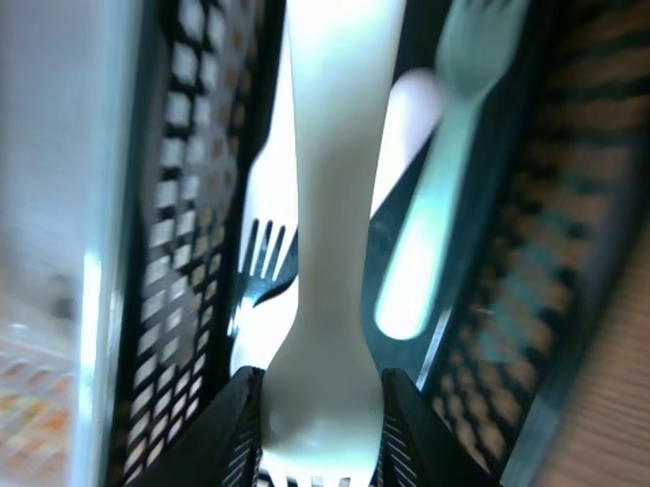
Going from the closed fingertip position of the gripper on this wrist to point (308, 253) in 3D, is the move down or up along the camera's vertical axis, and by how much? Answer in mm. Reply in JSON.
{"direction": "up", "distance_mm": 33}

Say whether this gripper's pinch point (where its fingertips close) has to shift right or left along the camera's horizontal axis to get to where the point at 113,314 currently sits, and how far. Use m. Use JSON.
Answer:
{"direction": "left", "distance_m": 0.055}

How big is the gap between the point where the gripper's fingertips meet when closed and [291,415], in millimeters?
7

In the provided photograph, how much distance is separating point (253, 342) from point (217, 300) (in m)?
0.03

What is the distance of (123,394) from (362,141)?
4.03 inches

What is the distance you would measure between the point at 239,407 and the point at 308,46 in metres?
0.06

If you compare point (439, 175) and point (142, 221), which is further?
point (439, 175)

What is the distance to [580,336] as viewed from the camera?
4.36 inches

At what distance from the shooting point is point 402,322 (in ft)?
0.62

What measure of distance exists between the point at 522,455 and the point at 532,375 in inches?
0.85

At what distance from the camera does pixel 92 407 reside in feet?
0.41

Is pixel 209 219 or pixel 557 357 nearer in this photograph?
pixel 557 357

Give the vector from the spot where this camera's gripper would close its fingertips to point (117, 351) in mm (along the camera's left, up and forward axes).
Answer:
(55, 5, 24)

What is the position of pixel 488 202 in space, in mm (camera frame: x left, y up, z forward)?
(-64, 16, 172)

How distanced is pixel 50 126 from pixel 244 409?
19.0cm

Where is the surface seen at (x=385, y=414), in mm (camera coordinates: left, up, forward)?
(-12, -34, 88)

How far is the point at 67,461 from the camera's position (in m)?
0.19

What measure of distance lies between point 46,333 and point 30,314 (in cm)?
1.3

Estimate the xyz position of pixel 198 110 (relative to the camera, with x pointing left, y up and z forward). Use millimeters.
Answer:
(38, 40, 130)

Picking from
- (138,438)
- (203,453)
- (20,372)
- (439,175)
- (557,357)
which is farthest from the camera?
(20,372)

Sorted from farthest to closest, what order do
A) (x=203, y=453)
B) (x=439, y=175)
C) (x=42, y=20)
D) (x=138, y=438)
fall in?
(x=42, y=20), (x=439, y=175), (x=138, y=438), (x=203, y=453)

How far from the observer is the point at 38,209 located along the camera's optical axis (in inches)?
8.49

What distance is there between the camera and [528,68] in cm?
16.0

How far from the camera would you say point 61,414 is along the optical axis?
21.4 centimetres

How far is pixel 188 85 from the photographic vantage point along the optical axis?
12.1 centimetres

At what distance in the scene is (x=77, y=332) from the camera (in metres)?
0.23

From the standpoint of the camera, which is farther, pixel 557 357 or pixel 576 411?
pixel 576 411
